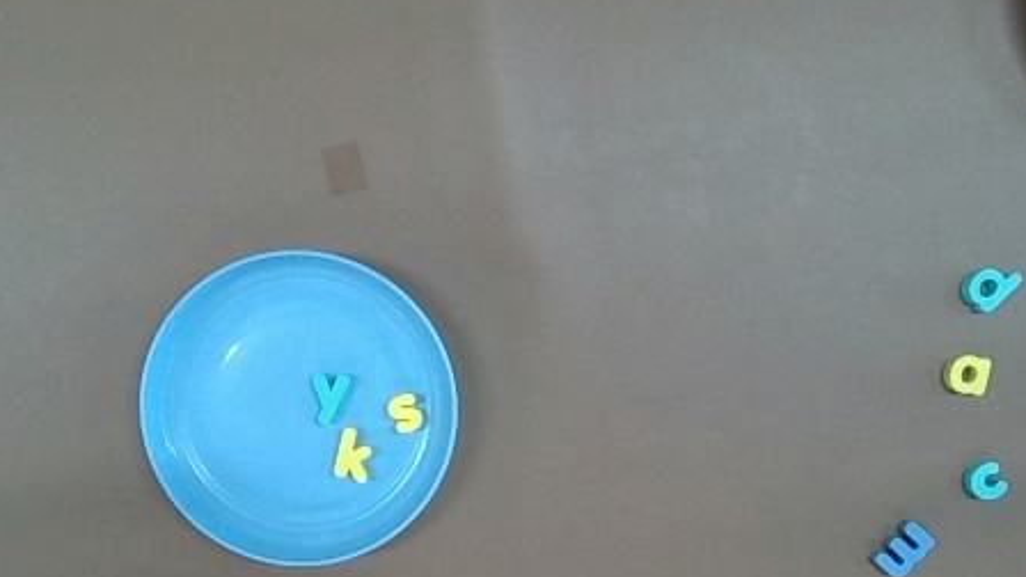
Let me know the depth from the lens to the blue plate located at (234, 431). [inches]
22.5
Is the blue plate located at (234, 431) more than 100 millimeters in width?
yes
